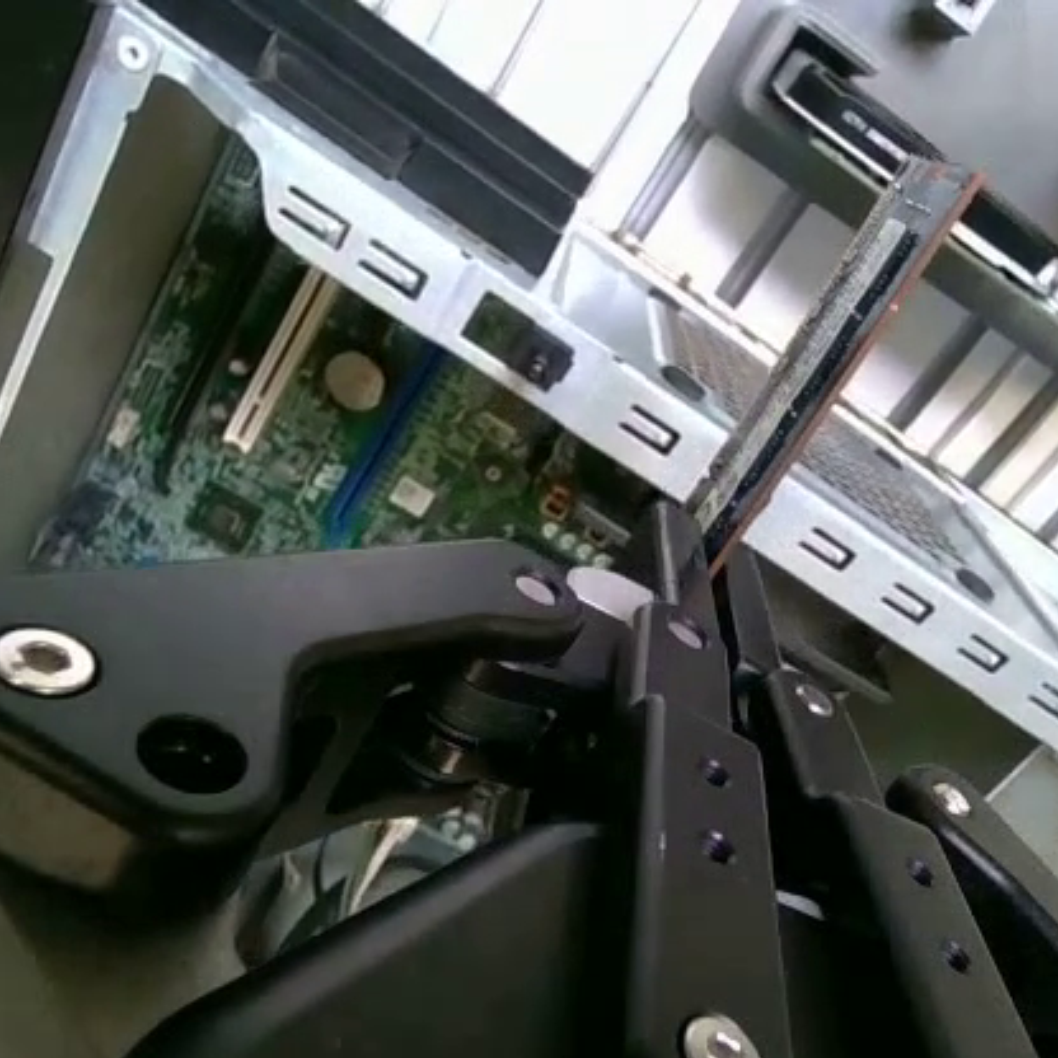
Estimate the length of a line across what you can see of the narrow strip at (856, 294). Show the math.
Physical size ~ 5.9 cm
Endpoints: (701, 525), (947, 162)
Size in pixels = sqrt((947 - 701)**2 + (525 - 162)**2) = 439 px
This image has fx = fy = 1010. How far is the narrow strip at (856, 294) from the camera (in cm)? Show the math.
Depth = focal length * physical size / size in pixels = 1010 * 5.9 / 439 = 13.6 cm
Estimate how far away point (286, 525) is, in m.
0.366
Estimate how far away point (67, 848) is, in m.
0.063
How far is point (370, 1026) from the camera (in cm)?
6.1
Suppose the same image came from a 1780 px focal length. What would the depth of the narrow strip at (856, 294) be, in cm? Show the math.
Depth = focal length * physical size / size in pixels = 1780 * 5.9 / 439 = 23.9 cm
